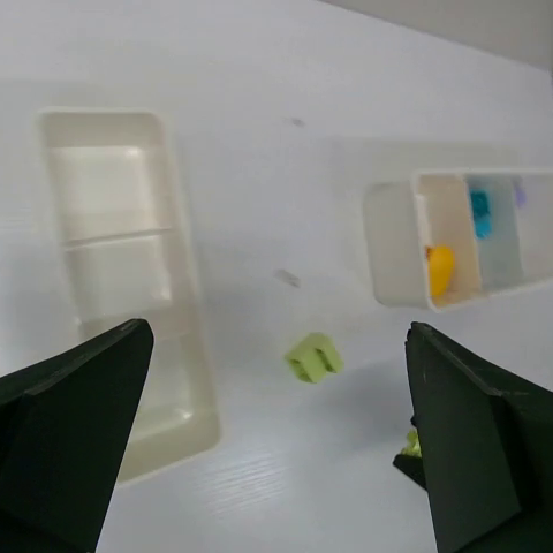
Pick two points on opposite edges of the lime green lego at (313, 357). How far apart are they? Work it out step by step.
Physical size ≈ 4.1 cm
Edge pixels: (302, 340), (325, 375)
Size in the image = √((325 - 302)² + (375 - 340)²) = 42 px
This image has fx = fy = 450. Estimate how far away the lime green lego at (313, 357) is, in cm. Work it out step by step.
Distance = focal length · physical size / size in the image = 450 · 4.1 / 42 = 43.9 cm
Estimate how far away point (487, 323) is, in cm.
63.0
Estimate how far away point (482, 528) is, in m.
0.09
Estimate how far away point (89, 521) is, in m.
0.11
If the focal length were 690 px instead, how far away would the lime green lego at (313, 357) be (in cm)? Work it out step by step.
Distance = focal length · physical size / size in the image = 690 · 4.1 / 42 = 67.4 cm
